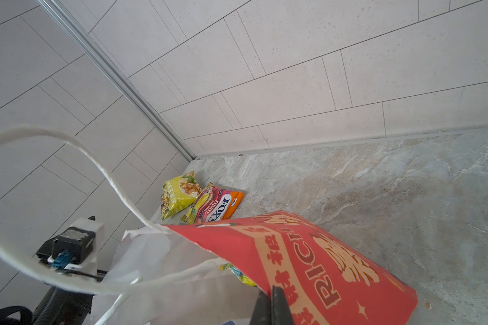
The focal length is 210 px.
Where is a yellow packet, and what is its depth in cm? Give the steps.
Position in the image: (182, 190)
Endpoints: (162, 201), (198, 184)
Size in the image = sqrt((198 - 162)**2 + (201 - 184)**2) = 40 px
Actual size ~ 12.6 cm
Distance from the camera = focal length * actual size / size in the image = 210 * 12.6 / 40 = 66.2 cm
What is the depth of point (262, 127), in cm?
63.5
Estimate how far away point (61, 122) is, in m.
0.607
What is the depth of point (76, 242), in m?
0.281
